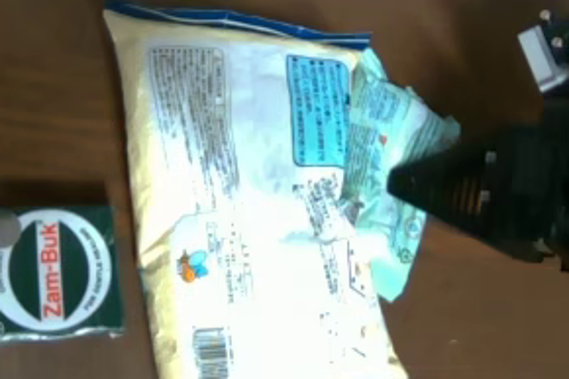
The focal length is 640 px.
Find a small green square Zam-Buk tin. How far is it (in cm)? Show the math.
Position in the image: (50, 246)
Opposite edges: (48, 208), (53, 338)
Size in pixels = √((53 − 48)² + (338 − 208)²) = 130 px
Real size ≈ 5.9 cm
Distance from the camera = focal length × real size ÷ size in pixels = 640 × 5.9 ÷ 130 = 29.0 cm
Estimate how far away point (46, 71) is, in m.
0.332
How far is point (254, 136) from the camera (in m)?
0.294
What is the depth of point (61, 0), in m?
0.341
